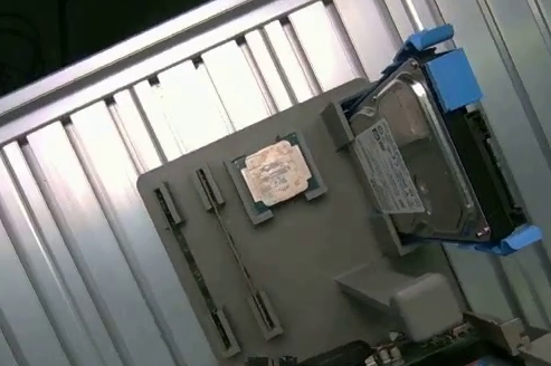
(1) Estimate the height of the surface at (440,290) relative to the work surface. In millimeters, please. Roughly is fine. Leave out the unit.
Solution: 144
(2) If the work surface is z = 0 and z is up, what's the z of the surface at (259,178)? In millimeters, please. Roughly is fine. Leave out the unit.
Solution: 23
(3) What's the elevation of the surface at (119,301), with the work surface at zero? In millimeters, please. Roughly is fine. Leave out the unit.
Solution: 0
